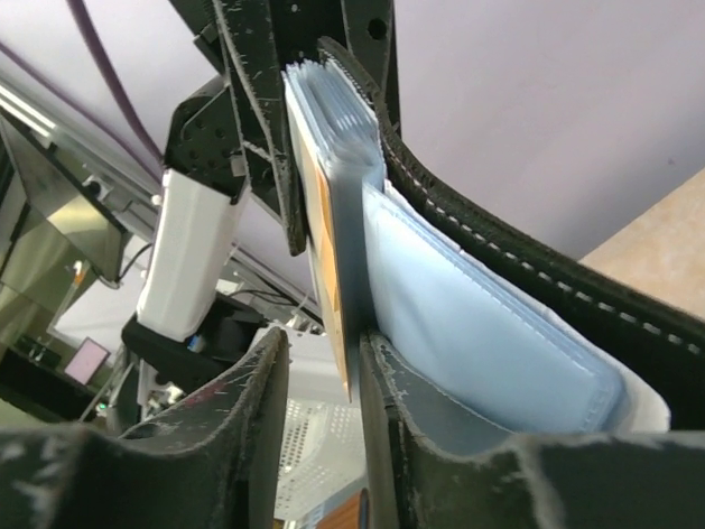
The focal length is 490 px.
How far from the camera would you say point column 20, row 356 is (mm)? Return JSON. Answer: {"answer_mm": 4295}
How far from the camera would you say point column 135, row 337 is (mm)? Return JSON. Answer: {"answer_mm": 438}
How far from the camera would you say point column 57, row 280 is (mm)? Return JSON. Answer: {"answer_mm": 4114}
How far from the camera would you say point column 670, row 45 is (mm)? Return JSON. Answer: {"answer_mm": 551}
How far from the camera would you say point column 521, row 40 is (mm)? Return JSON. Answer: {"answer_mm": 570}
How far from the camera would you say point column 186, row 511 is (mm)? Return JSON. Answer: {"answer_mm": 51}
